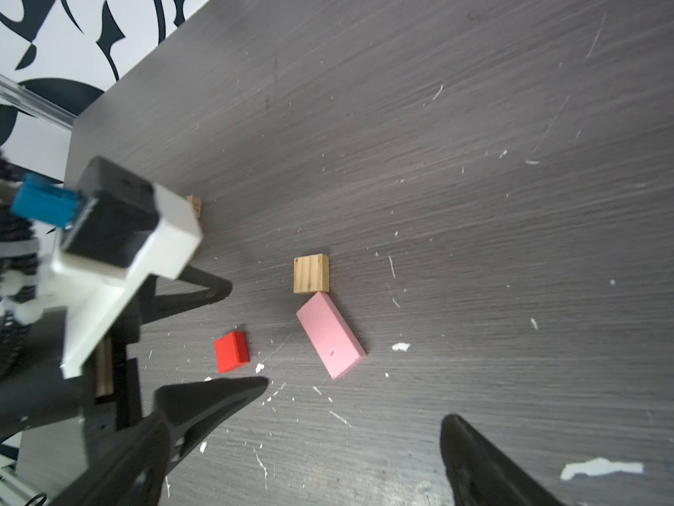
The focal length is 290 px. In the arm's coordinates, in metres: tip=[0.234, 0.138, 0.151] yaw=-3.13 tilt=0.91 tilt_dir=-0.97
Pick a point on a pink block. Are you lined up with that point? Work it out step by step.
Pink block: at (337, 347)
Where the gripper would land if lowered straight down: (416, 380)
Gap right in the image ~ -0.052 m
Gap up in the image ~ 0.021 m
Image right, in the arm's axes = (cos(yaw), sin(yaw)) = (cos(-3.13), sin(-3.13)) = (-1.000, -0.012)
Image up, in the arm's axes = (-sin(yaw), cos(yaw)) = (0.012, -1.000)
Move = gap right * image right + gap up * image up = -0.052 * (-1.000, -0.012) + 0.021 * (0.012, -1.000) = (0.052, -0.020) m
New position = tip + move = (0.234, 0.138) + (0.052, -0.020) = (0.286, 0.118) m
Length of the move = sqrt(0.052**2 + (-0.020)**2) = 0.056 m
Lined up (within 0.02 m)? 0.056 >= 0.02, so no
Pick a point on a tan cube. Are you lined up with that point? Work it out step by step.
Tan cube: at (311, 278)
Where the gripper would land if lowered straight down: (416, 380)
Gap right in the image ~ -0.074 m
Gap up in the image ~ 0.073 m
Image right, in the arm's axes = (cos(yaw), sin(yaw)) = (cos(-3.13), sin(-3.13)) = (-1.000, -0.012)
Image up, in the arm's axes = (-sin(yaw), cos(yaw)) = (0.012, -1.000)
Move = gap right * image right + gap up * image up = -0.074 * (-1.000, -0.012) + 0.073 * (0.012, -1.000) = (0.075, -0.072) m
New position = tip + move = (0.234, 0.138) + (0.075, -0.072) = (0.309, 0.066) m
Length of the move = sqrt(0.075**2 + (-0.072)**2) = 0.104 m
Lined up (within 0.02 m)? 0.104 >= 0.02, so no
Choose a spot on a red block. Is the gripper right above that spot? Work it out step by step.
Red block: at (231, 347)
Where the gripper would land if lowered straight down: (416, 380)
Gap right in the image ~ -0.171 m
Gap up in the image ~ 0.020 m
Image right, in the arm's axes = (cos(yaw), sin(yaw)) = (cos(-3.13), sin(-3.13)) = (-1.000, -0.012)
Image up, in the arm's axes = (-sin(yaw), cos(yaw)) = (0.012, -1.000)
Move = gap right * image right + gap up * image up = -0.171 * (-1.000, -0.012) + 0.020 * (0.012, -1.000) = (0.171, -0.018) m
New position = tip + move = (0.234, 0.138) + (0.171, -0.018) = (0.405, 0.120) m
Length of the move = sqrt(0.171**2 + (-0.018)**2) = 0.172 m
Lined up (within 0.02 m)? 0.172 >= 0.02, so no
